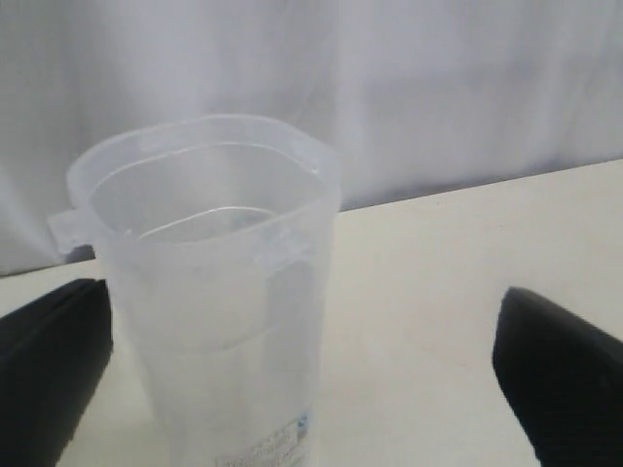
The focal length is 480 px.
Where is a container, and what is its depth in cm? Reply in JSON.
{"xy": [210, 292], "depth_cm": 12.4}
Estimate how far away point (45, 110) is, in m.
0.305
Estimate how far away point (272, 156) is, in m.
0.180
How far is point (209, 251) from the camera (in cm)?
11.7
